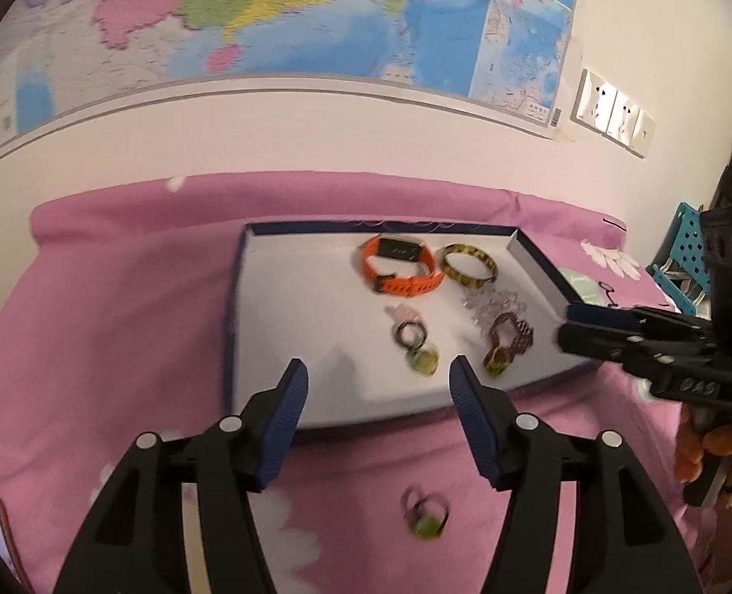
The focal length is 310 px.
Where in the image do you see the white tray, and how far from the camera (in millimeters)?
[295,333], 207 millimeters

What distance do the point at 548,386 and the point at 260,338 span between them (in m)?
0.207

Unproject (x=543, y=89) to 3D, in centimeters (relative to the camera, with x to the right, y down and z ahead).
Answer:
(22.9, -27.1, 28.0)

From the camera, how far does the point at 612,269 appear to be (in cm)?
35.9

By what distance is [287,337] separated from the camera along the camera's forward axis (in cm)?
20.3

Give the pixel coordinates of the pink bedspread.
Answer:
(101, 323)

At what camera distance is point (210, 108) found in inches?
9.77

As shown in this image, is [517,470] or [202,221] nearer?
[517,470]

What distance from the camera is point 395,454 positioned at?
15.7 centimetres

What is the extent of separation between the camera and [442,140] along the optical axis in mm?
325

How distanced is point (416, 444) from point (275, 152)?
31.0cm

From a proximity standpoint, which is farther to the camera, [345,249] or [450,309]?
[345,249]

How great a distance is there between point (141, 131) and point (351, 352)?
1.096ft

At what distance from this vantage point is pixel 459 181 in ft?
1.196

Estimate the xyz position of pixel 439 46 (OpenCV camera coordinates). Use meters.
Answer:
(0.076, -0.269, 0.241)

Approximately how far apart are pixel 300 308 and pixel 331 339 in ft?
0.116

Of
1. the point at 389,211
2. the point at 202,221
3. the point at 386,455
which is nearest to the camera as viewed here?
the point at 386,455

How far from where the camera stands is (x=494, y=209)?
37.6 centimetres

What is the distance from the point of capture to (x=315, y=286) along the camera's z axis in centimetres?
24.3
